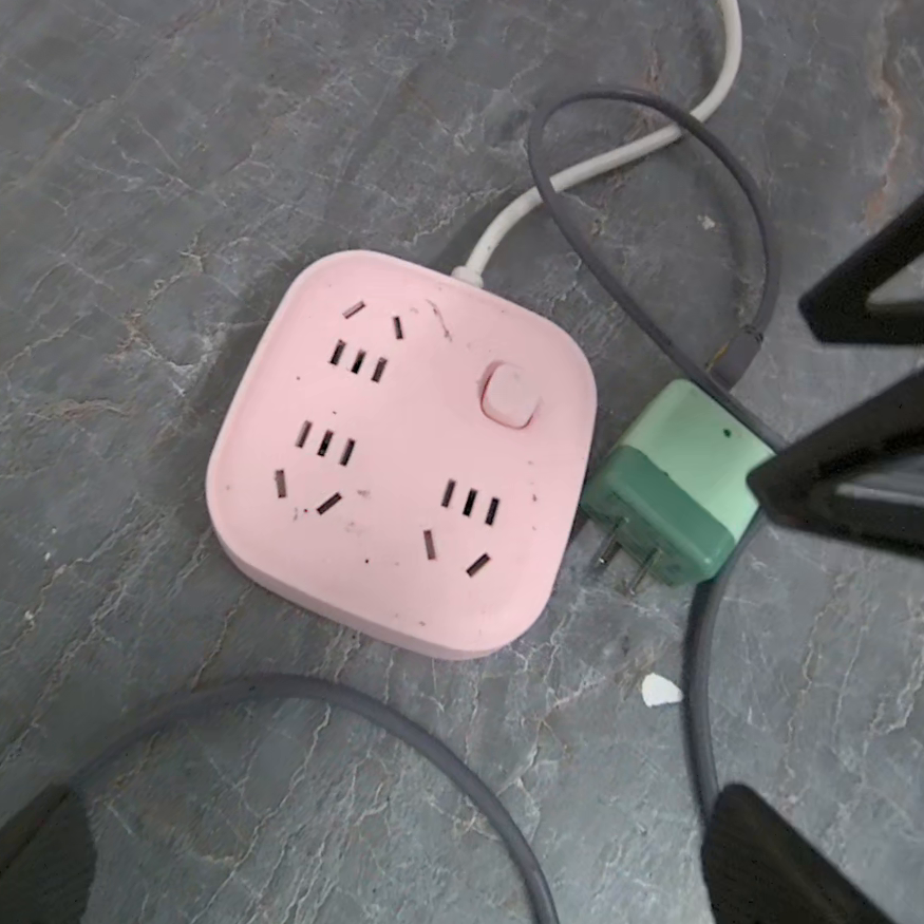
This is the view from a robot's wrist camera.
Taking depth into account, what's the distance between the green charger at x=672, y=502 and the pink power strip at x=404, y=440? Roughly is fine. Reply in plain English.

Straight-line distance, the green charger at x=672, y=502 to the pink power strip at x=404, y=440: 0.08 m.

Tell me how wide the pink power strip at x=404, y=440 is. Roughly is fine. Answer in a sentence.

The span of the pink power strip at x=404, y=440 from edge to edge is 0.10 m.

camera to the green charger at x=672, y=502 distance pls
Roughly is fine. Answer in a sentence.

Relative to the camera, the green charger at x=672, y=502 sits at a depth of 0.20 m.

